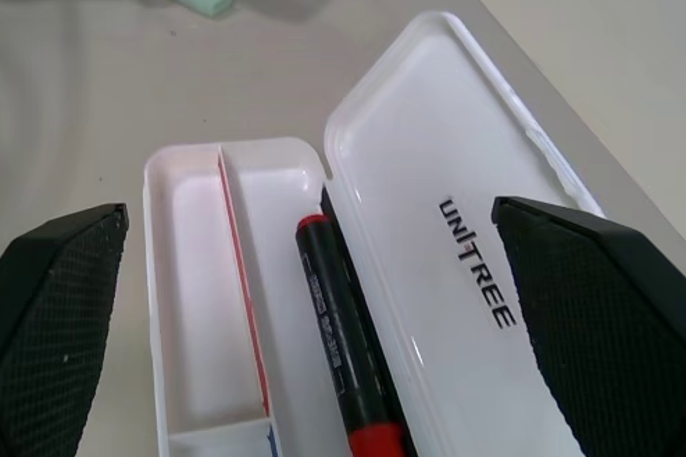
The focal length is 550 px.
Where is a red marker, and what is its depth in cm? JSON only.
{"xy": [374, 436], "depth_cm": 18.4}
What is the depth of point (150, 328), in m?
0.220
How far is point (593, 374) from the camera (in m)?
0.072
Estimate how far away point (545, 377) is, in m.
0.085
